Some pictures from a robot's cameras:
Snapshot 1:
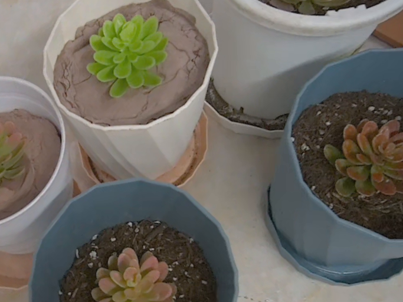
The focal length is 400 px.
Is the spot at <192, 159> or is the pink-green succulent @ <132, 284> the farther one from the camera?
Depth comparison of the spot at <192, 159> and the pink-green succulent @ <132, 284>: the farther is the spot at <192, 159>.
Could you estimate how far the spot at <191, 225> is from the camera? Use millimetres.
The spot at <191, 225> is at a depth of 296 millimetres.
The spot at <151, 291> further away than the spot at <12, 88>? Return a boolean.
false
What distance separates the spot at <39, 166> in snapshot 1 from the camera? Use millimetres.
The spot at <39, 166> in snapshot 1 appears at a camera distance of 300 millimetres.
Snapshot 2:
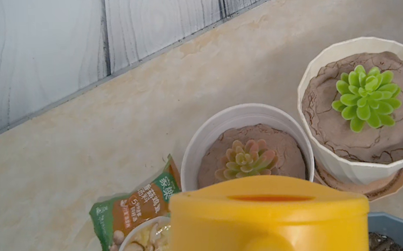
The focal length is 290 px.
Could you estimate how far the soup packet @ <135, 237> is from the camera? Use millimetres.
From where the picture was taken, the soup packet @ <135, 237> is about 400 millimetres away.
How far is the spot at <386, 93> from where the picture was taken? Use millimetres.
In this image, the depth of the spot at <386, 93> is roughly 247 millimetres.
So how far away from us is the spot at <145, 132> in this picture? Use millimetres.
The spot at <145, 132> is at a depth of 479 millimetres.
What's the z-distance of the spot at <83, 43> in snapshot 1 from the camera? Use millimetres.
Looking through the camera, the spot at <83, 43> in snapshot 1 is about 345 millimetres away.
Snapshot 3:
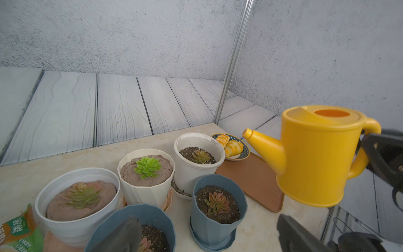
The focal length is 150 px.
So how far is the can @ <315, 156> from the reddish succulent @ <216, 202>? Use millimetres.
The can @ <315, 156> and the reddish succulent @ <216, 202> are 247 millimetres apart.
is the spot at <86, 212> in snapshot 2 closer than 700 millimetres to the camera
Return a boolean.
true
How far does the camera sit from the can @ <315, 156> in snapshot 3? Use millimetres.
Measured from the camera, the can @ <315, 156> in snapshot 3 is 185 millimetres away.
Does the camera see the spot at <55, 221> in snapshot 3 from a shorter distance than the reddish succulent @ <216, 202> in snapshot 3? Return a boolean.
true
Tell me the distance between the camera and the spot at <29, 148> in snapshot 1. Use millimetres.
Seen from the camera, the spot at <29, 148> in snapshot 1 lies at a depth of 305 millimetres.
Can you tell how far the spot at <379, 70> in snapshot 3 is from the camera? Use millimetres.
Relative to the camera, the spot at <379, 70> in snapshot 3 sits at a depth of 474 millimetres.
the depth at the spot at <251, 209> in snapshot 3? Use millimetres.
The picture puts the spot at <251, 209> in snapshot 3 at a depth of 483 millimetres.
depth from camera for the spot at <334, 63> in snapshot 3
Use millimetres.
The depth of the spot at <334, 63> in snapshot 3 is 553 millimetres.
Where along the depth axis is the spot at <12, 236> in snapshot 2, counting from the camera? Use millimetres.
The spot at <12, 236> in snapshot 2 is at a depth of 488 millimetres.
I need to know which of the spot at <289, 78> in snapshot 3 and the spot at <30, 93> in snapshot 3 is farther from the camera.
Of the pair the spot at <289, 78> in snapshot 3 and the spot at <30, 93> in snapshot 3, the one farther out is the spot at <289, 78> in snapshot 3.
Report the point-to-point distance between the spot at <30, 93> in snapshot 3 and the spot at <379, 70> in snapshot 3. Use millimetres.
The distance of the spot at <30, 93> in snapshot 3 from the spot at <379, 70> in snapshot 3 is about 1045 millimetres.
